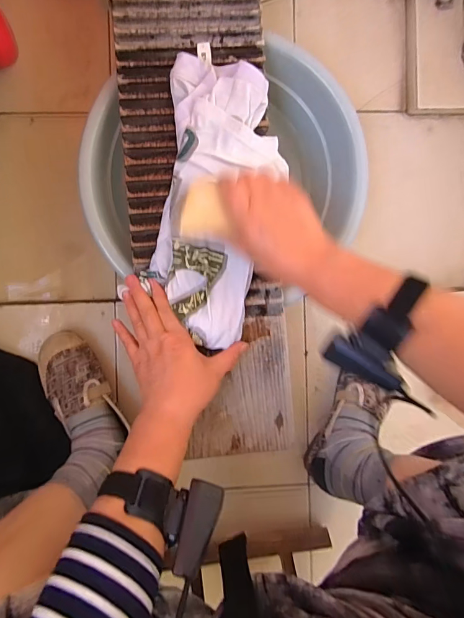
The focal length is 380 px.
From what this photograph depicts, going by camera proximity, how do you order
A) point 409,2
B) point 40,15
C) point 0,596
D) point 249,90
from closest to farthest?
point 0,596 → point 249,90 → point 40,15 → point 409,2

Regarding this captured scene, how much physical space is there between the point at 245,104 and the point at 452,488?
463 mm

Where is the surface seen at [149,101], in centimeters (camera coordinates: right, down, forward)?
(-10.1, -25.3, 41.8)

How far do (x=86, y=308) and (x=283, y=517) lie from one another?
1.556ft

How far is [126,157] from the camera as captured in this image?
425mm

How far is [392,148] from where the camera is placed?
65.1 centimetres

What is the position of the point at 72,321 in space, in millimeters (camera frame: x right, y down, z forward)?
(-257, 18, 585)

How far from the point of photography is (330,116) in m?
0.505

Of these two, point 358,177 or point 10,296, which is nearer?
point 358,177

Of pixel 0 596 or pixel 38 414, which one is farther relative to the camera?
pixel 38 414

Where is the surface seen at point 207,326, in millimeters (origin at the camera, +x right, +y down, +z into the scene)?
(-30, 16, 429)

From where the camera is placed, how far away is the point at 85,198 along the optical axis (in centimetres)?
44.5

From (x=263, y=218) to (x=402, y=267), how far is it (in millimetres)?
435

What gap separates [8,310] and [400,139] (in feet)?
2.319

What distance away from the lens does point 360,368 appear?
376 millimetres

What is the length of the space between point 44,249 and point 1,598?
43.6cm

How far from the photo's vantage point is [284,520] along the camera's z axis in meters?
0.704

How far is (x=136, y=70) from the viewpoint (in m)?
0.408

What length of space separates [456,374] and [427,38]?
590 mm

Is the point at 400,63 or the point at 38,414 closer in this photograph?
the point at 38,414

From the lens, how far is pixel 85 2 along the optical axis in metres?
0.514

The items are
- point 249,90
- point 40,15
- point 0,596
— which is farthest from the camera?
point 40,15

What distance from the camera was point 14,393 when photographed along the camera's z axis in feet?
1.804
